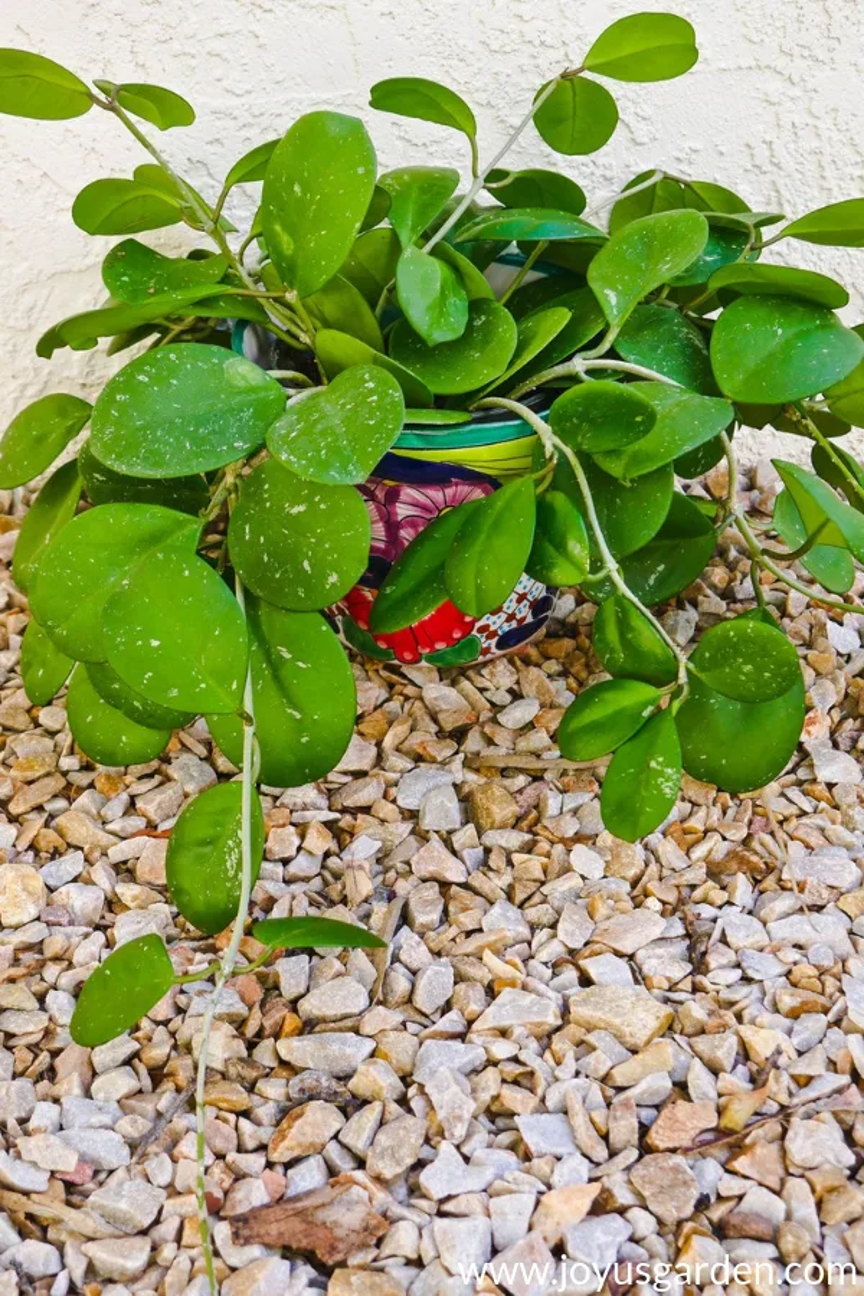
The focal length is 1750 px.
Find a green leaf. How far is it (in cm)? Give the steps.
Position in the image: (183, 412)
Edge pixels: (92, 432), (281, 389)
Apparent size = √((281 - 92)² + (432 - 389)²) = 194 px
Real size ≈ 11.4 cm
Distance = focal length · real size / apparent size = 1750 · 11.4 / 194 = 102.8 cm
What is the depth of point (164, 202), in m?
1.198
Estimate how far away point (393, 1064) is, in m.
1.053
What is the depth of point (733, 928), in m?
1.136
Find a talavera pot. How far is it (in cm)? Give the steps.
Position in the image: (412, 509)
Edge pixels: (257, 327), (481, 658)
Apparent size = √((481 - 257)² + (658 - 327)²) = 400 px
Real size ≈ 26.6 cm
Distance = focal length · real size / apparent size = 1750 · 26.6 / 400 = 116.4 cm
